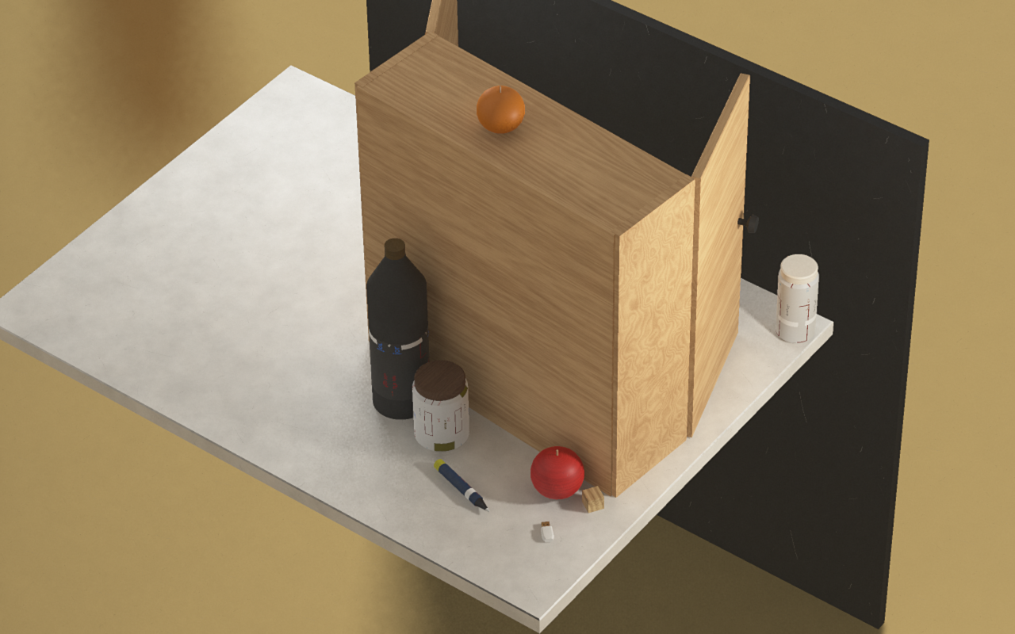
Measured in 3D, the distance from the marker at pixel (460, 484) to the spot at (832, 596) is 4 ft.
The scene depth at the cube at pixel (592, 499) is 16 ft.
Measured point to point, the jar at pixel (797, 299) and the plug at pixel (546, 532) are 2 ft apart.
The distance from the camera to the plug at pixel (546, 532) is 16 ft.
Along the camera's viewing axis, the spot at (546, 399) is 16 ft out.
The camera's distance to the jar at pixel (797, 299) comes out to 17 ft.
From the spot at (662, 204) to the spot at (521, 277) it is 1 ft.
